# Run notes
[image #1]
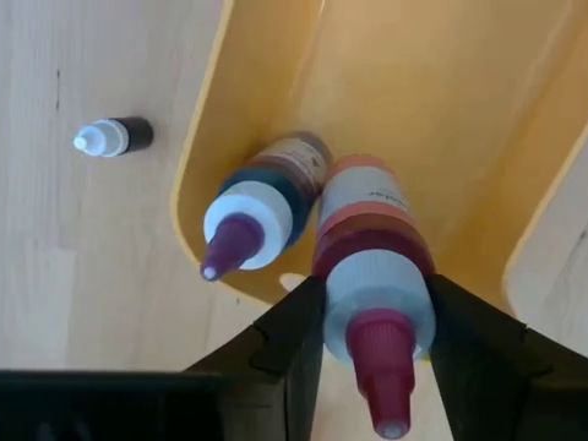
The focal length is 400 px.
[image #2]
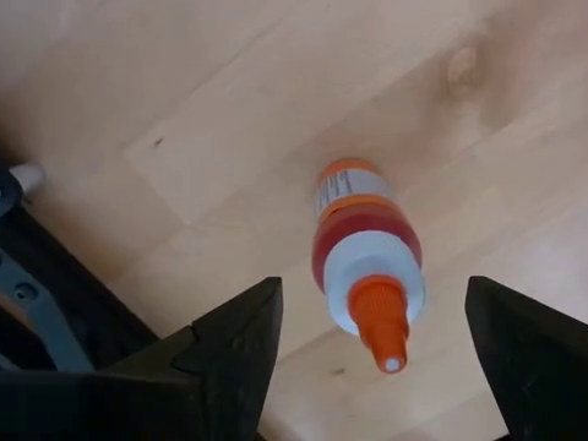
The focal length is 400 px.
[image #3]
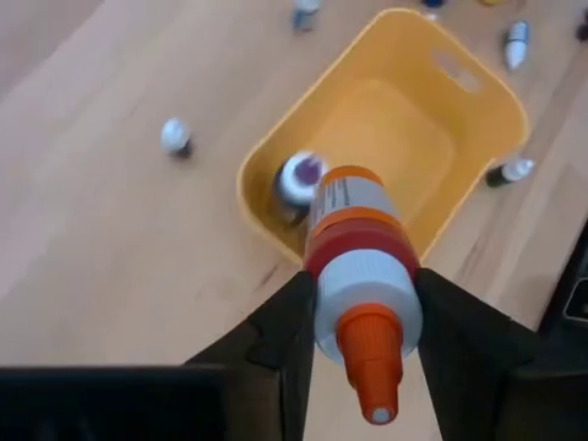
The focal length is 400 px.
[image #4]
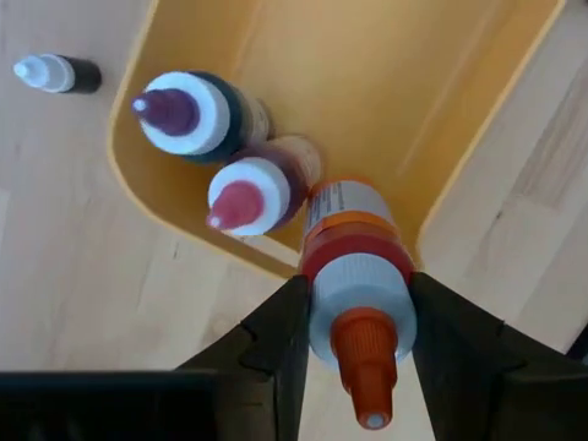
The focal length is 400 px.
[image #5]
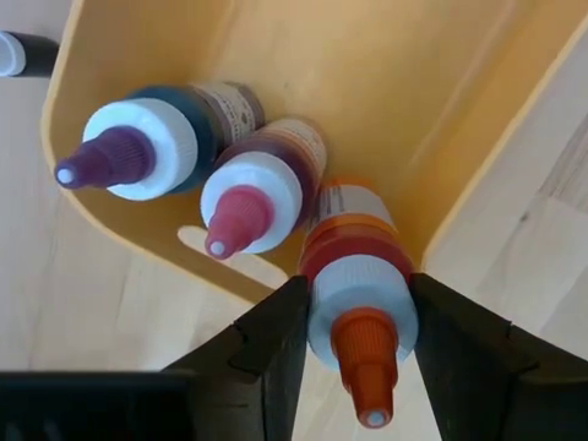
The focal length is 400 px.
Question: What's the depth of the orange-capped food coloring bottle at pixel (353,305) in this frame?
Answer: About 0.089m.

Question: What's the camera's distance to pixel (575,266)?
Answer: About 0.201m.

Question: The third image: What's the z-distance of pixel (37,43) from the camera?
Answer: About 0.331m.

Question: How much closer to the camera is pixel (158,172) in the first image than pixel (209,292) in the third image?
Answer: 0.077m.

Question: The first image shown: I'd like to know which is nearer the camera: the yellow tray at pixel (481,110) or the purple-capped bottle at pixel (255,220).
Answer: The purple-capped bottle.

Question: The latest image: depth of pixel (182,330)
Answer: About 0.252m.

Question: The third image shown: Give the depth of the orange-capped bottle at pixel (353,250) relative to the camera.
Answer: About 0.105m.

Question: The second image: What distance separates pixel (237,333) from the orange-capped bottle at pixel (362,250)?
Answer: About 0.050m.

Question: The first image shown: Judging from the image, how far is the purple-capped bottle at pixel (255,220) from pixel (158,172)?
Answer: About 0.130m.

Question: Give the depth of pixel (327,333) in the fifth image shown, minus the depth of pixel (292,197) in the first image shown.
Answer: -0.053m.

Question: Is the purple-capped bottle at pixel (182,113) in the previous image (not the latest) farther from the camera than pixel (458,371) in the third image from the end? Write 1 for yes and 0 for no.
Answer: 1

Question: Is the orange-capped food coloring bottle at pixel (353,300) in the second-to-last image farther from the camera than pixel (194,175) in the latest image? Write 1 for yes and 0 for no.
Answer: 0

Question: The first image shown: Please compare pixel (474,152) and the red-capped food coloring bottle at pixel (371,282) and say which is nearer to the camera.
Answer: The red-capped food coloring bottle at pixel (371,282).

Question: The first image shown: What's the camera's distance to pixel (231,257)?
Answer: About 0.118m.

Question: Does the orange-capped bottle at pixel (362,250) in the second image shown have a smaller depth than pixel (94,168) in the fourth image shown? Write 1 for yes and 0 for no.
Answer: 1

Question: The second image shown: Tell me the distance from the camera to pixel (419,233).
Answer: About 0.205m.

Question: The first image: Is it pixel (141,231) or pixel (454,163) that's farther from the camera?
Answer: Pixel (141,231).

